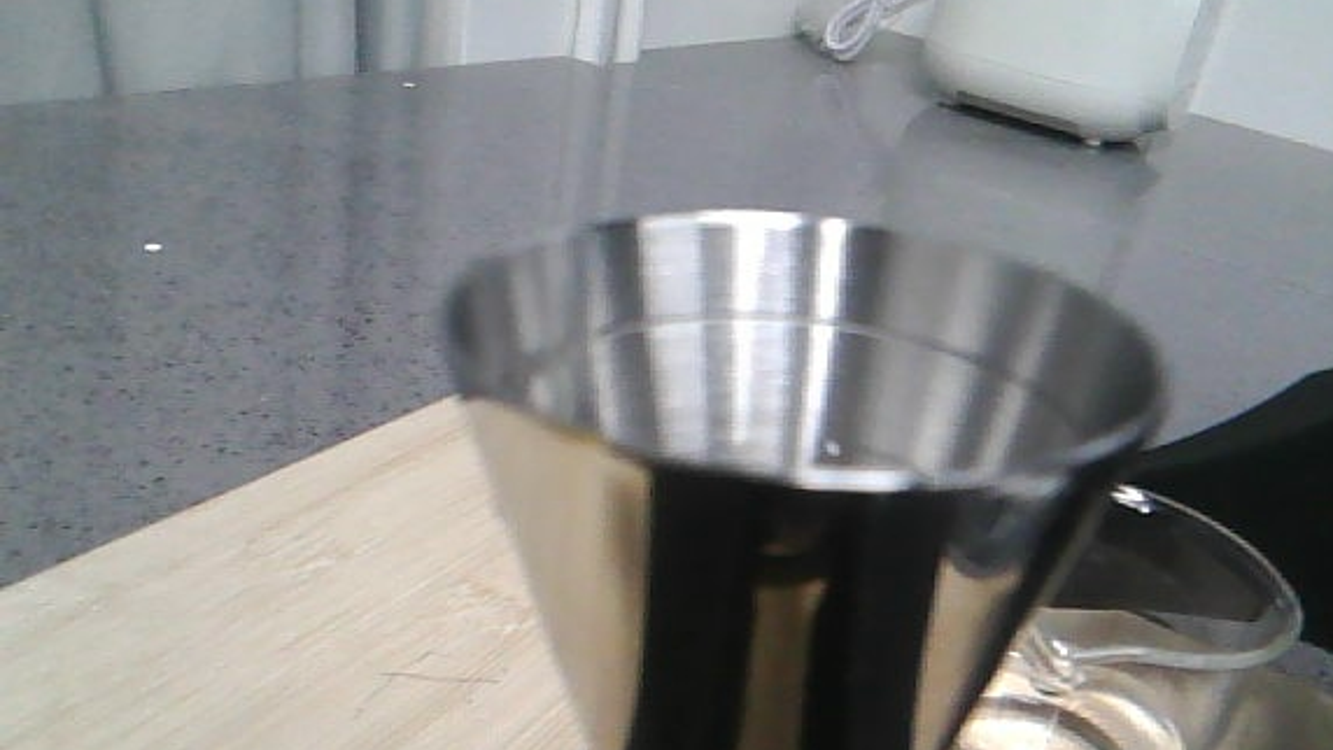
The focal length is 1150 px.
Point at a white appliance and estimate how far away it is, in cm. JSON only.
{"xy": [1089, 59], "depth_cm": 85.0}
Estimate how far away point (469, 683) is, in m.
0.215
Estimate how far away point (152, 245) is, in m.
0.406
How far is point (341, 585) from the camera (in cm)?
23.3
